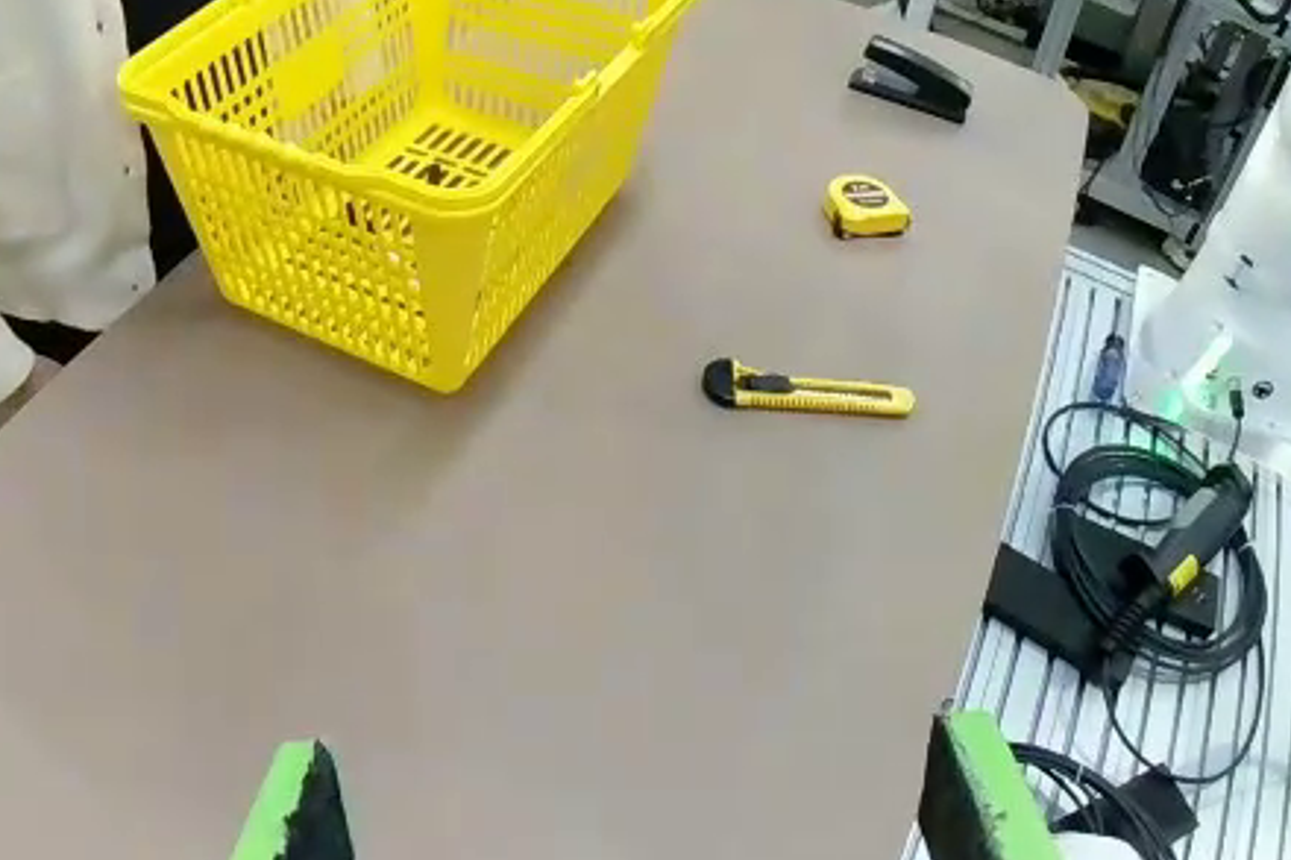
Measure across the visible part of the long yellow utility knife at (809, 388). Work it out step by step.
Physical span ~ 14.6 cm
Edge pixels: (702, 381), (913, 396)
Span in pixels = sqrt((913 - 702)**2 + (396 - 381)**2) = 212 px
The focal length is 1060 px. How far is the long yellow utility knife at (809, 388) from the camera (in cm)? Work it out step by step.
Distance from the camera = focal length * physical span / span in pixels = 1060 * 14.6 / 212 = 73.0 cm
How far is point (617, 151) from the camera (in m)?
0.744
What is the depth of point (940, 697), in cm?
56.4
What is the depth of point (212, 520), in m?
0.593
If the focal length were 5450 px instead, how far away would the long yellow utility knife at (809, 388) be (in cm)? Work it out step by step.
Distance from the camera = focal length * physical span / span in pixels = 5450 * 14.6 / 212 = 375.3 cm
